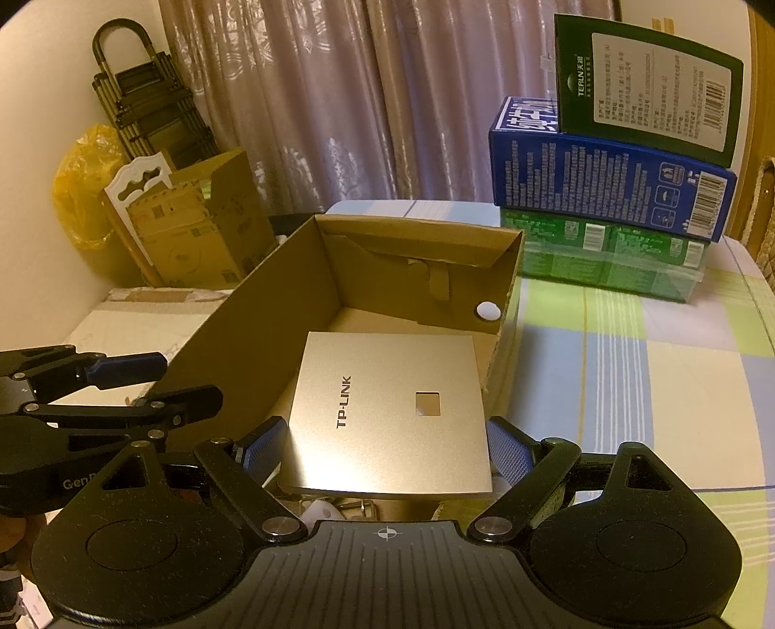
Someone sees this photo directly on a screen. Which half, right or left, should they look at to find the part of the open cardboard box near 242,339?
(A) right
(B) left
B

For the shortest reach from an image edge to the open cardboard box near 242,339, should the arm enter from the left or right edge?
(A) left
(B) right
A

